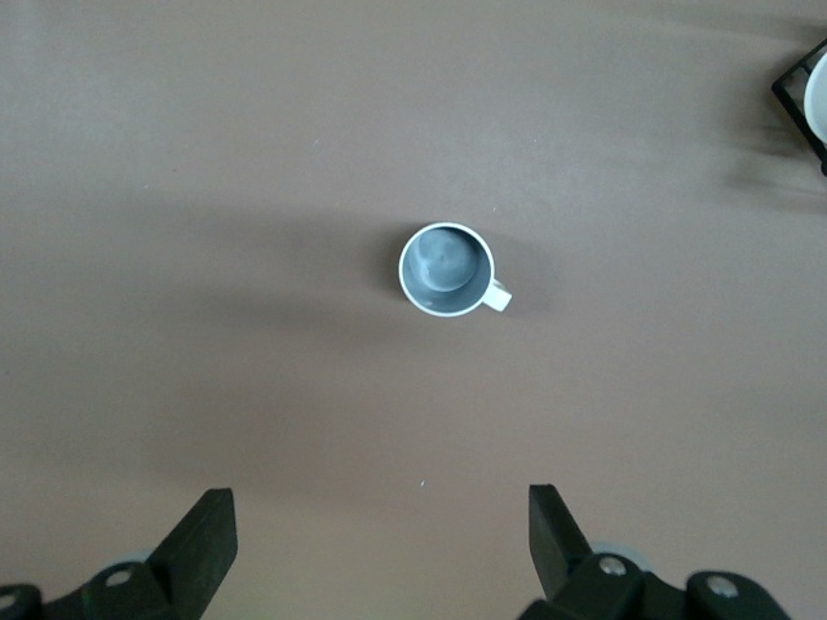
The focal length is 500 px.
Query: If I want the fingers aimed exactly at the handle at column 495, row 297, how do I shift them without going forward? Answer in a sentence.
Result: Aiming the tool tip at the handle at column 495, row 297 without moving forward requires 9.0 cm to the right and 3.6 cm up.
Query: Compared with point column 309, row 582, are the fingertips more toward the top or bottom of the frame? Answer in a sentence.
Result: The fingertips are nearer the top of the frame than point column 309, row 582.
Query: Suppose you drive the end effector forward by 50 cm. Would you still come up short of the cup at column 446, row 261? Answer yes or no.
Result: No.
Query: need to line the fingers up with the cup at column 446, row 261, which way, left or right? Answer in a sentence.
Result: The cup at column 446, row 261 lies to the gripper's right.
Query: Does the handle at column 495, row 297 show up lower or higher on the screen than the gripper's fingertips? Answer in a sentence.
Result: In the image, the handle at column 495, row 297 appears higher than the gripper's fingertips.
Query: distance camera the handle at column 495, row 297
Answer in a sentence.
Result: The handle at column 495, row 297 is at a depth of 48.6 cm.
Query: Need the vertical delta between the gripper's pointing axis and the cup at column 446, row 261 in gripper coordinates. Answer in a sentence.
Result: The gripper's vertical error to the cup at column 446, row 261, expressed in its own frame, is 7.0 cm up.
